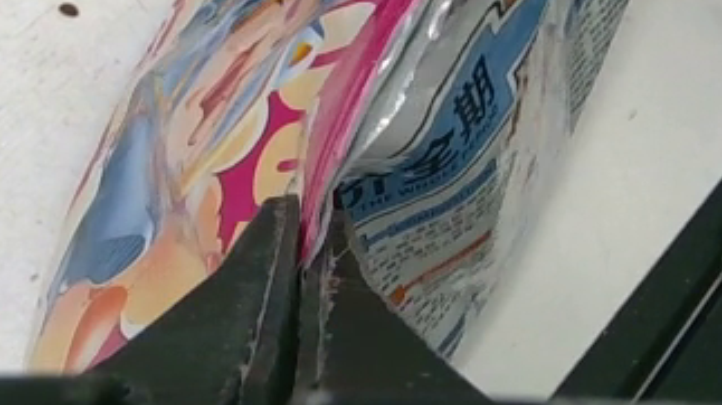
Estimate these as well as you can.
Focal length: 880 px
* **the pet food bag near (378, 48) distance from fingertips (metres):** 0.032
